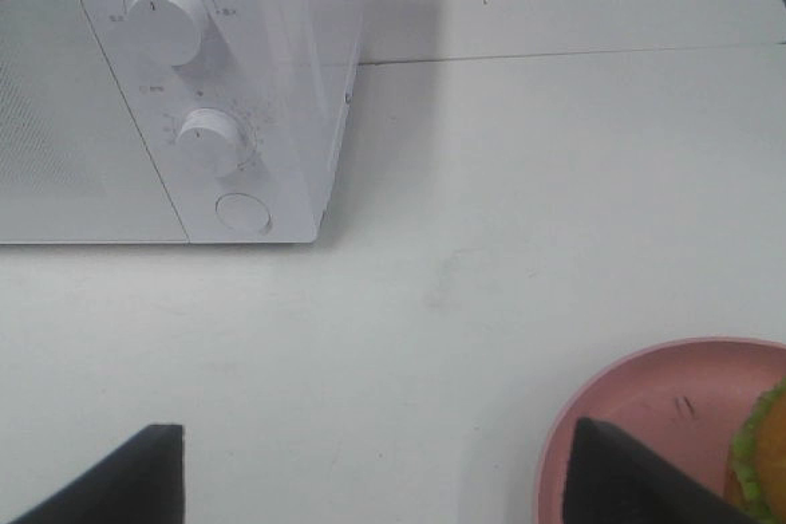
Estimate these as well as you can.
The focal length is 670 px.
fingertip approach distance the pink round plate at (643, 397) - 21.4cm
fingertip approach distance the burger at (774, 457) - 12.1cm
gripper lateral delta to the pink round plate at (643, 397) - right by 14.9cm
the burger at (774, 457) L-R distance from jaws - right by 16.0cm
